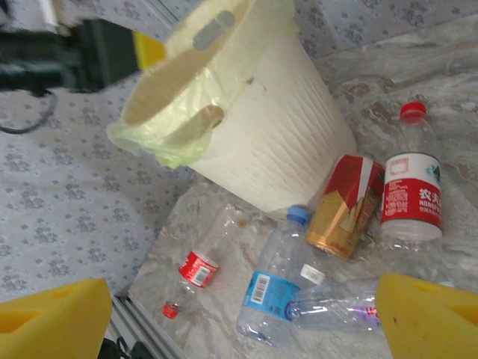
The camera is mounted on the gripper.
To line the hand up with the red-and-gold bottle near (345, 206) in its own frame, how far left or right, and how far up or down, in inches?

Right: 5.4 in, down: 4.8 in

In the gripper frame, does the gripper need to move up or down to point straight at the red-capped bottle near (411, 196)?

Down

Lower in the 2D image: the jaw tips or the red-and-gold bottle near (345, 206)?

The jaw tips

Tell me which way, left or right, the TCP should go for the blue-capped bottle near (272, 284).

Right

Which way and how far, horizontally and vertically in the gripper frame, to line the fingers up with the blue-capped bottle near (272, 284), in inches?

Right: 1.7 in, down: 8.6 in

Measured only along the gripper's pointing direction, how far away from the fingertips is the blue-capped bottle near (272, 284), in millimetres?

220 mm

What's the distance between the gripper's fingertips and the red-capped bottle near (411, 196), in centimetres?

30.6 cm

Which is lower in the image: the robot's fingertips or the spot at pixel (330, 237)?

The robot's fingertips

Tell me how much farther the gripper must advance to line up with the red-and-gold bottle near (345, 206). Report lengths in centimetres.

26.0 cm

